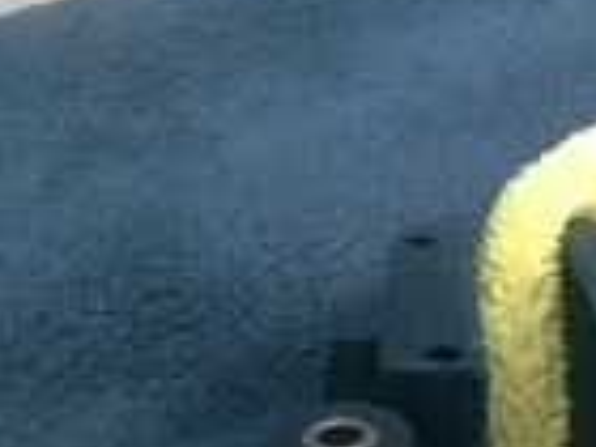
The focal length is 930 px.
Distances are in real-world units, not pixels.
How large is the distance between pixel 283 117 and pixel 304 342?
47mm

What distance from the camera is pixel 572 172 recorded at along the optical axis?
0.370 ft

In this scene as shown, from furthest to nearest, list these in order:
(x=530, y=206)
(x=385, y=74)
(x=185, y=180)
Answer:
(x=385, y=74) → (x=185, y=180) → (x=530, y=206)

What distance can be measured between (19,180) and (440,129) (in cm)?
6.4

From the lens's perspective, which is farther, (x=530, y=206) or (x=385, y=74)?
(x=385, y=74)

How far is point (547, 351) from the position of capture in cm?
9.5

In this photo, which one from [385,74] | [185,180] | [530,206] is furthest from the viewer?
[385,74]

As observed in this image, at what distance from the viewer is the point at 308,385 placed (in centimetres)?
11.0

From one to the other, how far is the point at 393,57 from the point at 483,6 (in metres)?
0.023

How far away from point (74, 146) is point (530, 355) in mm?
75

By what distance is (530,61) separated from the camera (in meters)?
0.163

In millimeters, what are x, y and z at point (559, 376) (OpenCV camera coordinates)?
(27, 16, 93)

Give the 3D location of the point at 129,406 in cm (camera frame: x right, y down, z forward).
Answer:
(-1.9, 2.1, 10.7)

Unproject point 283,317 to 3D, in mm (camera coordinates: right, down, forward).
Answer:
(-2, 12, 115)

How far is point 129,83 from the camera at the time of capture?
0.150 m

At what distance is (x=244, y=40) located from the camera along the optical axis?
15.9 centimetres

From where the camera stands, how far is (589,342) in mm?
84

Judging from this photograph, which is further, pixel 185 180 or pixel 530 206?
pixel 185 180

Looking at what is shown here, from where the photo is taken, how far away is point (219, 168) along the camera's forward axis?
136 mm

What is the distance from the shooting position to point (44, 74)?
147 mm

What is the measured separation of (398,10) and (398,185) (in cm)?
4.4

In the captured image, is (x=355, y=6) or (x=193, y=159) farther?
(x=355, y=6)
